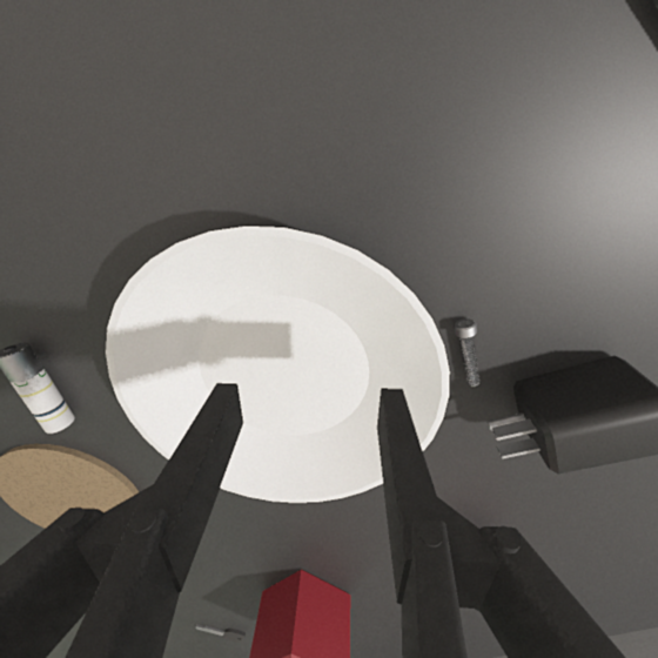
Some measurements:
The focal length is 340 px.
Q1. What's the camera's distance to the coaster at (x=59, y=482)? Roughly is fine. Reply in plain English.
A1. The camera's distance to the coaster at (x=59, y=482) comes out to 9 inches.

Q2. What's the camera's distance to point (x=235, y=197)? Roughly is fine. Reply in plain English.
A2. The camera's distance to point (x=235, y=197) comes out to 5 inches.

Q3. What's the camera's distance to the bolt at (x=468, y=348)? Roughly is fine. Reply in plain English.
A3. The camera's distance to the bolt at (x=468, y=348) comes out to 6 inches.

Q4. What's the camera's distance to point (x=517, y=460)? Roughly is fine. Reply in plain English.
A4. The camera's distance to point (x=517, y=460) comes out to 8 inches.

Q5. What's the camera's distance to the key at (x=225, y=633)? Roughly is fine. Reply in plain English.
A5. The camera's distance to the key at (x=225, y=633) comes out to 13 inches.

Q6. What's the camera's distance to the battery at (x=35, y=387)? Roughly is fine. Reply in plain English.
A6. The camera's distance to the battery at (x=35, y=387) comes out to 7 inches.

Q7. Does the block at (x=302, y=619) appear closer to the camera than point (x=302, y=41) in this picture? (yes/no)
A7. No

